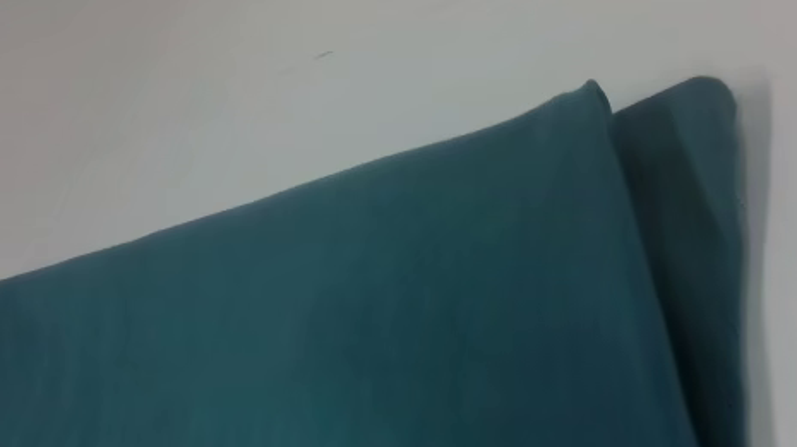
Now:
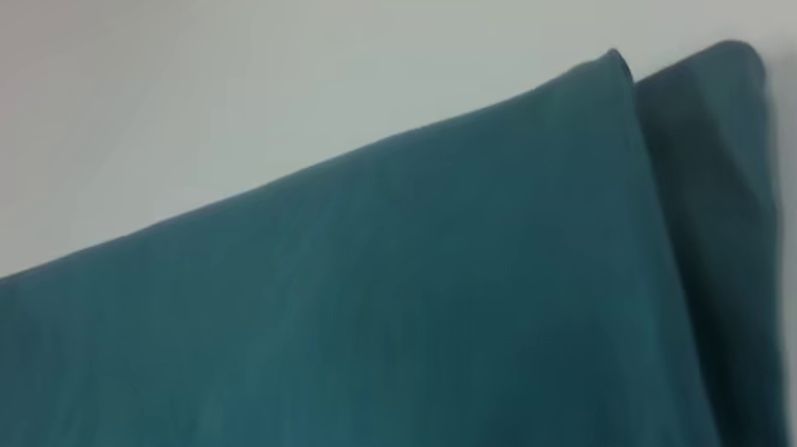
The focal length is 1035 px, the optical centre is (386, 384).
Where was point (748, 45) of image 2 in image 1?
[719, 81]
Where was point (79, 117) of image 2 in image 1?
[77, 120]
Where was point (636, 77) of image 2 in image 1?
[615, 108]
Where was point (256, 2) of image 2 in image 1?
[250, 12]
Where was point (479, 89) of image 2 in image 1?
[465, 110]
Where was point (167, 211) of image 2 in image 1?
[163, 219]
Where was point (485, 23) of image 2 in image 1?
[473, 44]
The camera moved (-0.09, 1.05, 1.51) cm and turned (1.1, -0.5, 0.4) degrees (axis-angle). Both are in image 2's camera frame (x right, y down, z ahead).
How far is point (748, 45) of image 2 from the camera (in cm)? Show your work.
Match in image 1: (719, 81)
Lens distortion: small
Corrected for the turn = (719, 81) rotated by (-1.1, 0.5, -0.4) degrees = (725, 99)
Parallax in y = 99 - 45 = 54 px
Pixels from centre = 99 - 384 = -285 px
Depth = (focal length * move down - pixels from centre * move ahead) / parallax = (1035 * 1.05 - (-285) * 1.51) / 54 = (1086.75 - (-430.35)) / 54 = 1517.1 / 54 = 28.1 cm
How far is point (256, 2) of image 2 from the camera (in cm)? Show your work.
Match in image 1: (250, 12)
Lens distortion: small
Corrected for the turn = (250, 12) rotated by (-1.1, 0.5, -0.4) degrees = (258, 36)
Parallax in y = 36 - 2 = 34 px
Pixels from centre = 36 - 384 = -348 px
Depth = (focal length * move down - pixels from centre * move ahead) / parallax = (1035 * 1.05 - (-348) * 1.51) / 34 = (1086.75 - (-525.48)) / 34 = 1612.23 / 34 = 47.4 cm
